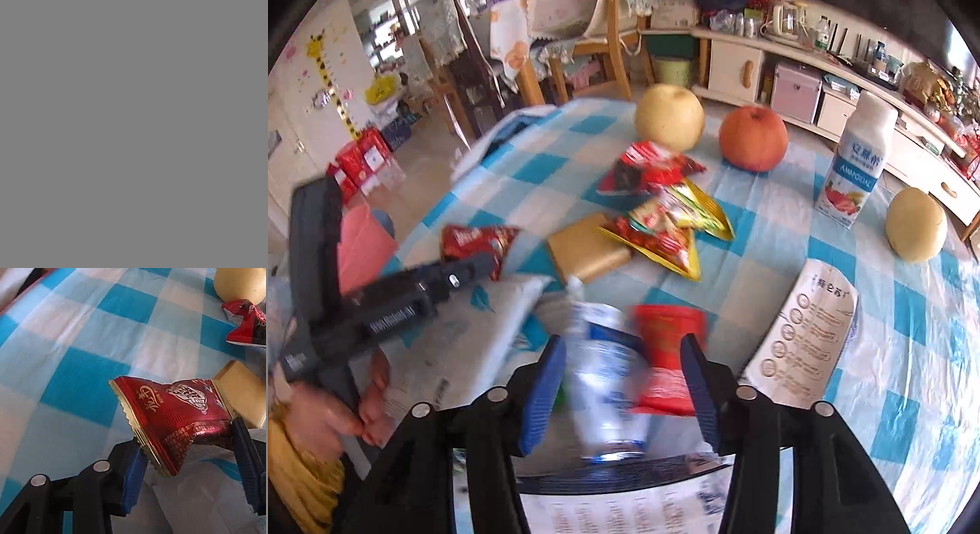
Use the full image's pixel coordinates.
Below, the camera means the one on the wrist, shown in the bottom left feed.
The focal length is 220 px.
Out of the spot at pixel column 204, row 409 and the desk near column 58, row 334, which one is the farther away?

The desk near column 58, row 334.

What's the distance to the red-and-black packet near column 259, row 332 from the camera position?

7.2 in.

In terms of distance to the camera, which is greater: the flat tan card near column 246, row 390 or the crumpled red wrapper near column 174, row 417?

The flat tan card.

